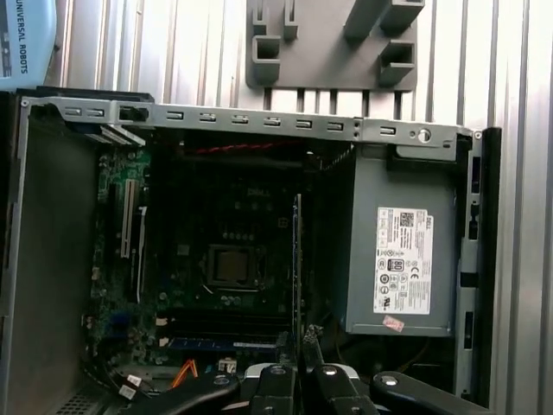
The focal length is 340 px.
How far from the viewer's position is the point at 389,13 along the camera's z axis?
0.38 meters

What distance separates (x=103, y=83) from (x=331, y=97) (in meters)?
0.27

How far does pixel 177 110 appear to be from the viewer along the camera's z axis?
0.23 metres

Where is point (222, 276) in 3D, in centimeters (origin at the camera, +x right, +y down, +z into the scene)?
(-5.9, 7.2, 38.3)

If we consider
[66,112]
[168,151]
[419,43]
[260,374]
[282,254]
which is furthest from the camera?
[419,43]

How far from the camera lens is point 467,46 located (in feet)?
1.38

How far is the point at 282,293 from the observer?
0.39m

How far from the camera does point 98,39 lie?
0.40 meters

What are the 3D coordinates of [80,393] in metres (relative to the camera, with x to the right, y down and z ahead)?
(-0.203, 0.190, 0.353)

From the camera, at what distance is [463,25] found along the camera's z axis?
0.42m

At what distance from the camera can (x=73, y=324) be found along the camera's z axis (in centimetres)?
35.2

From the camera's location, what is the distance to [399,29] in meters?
0.41

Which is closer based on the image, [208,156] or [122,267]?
[208,156]

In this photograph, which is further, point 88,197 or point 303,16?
point 303,16

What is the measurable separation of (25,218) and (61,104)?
10.8cm

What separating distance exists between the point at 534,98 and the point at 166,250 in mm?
482

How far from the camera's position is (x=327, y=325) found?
15.82 inches

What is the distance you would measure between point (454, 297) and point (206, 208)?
261mm

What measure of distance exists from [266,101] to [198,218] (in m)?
0.16

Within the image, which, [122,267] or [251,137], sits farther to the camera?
[122,267]

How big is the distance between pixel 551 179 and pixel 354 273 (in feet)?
1.12

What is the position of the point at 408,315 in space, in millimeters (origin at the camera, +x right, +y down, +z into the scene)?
(98, 76, 253)

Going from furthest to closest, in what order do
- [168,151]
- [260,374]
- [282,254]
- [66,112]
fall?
[282,254], [168,151], [66,112], [260,374]
